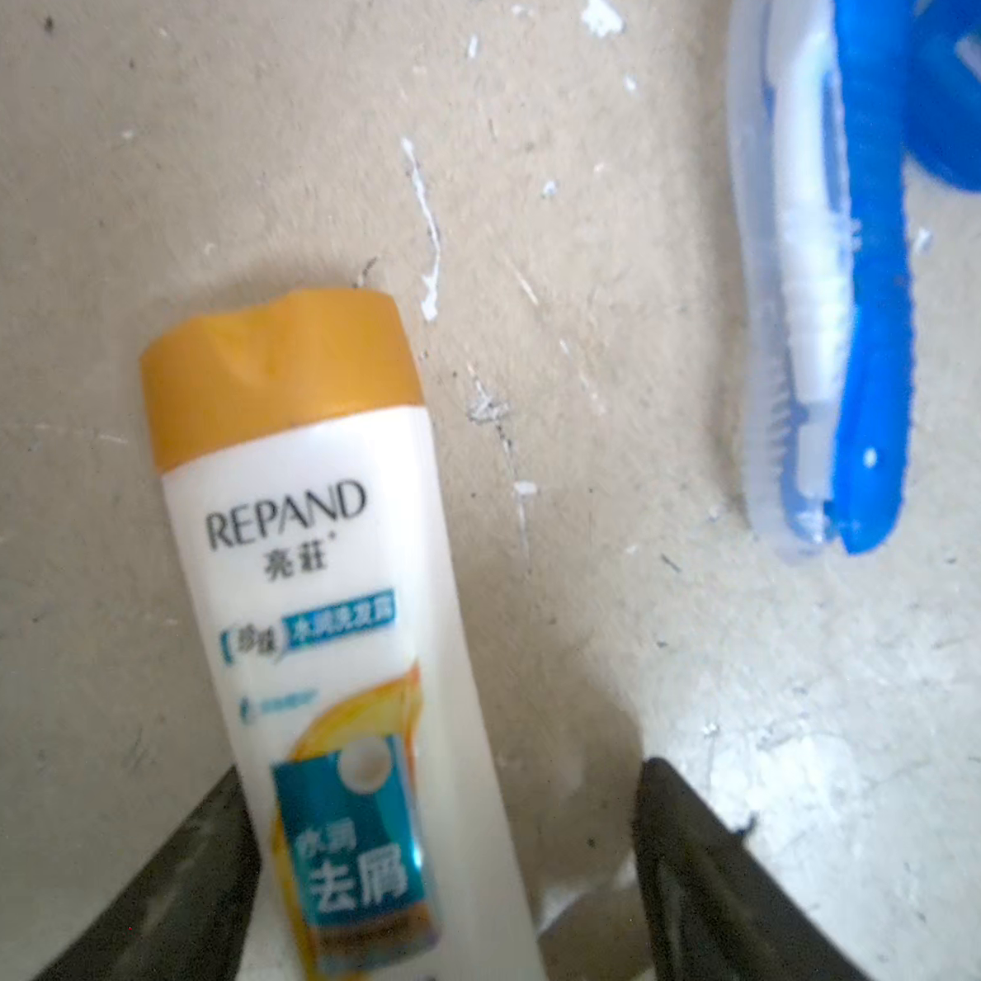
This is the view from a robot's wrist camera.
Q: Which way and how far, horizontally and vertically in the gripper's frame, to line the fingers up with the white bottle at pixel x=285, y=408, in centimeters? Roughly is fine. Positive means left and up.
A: (+2, +6)
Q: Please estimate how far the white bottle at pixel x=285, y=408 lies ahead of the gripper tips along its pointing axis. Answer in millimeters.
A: 9
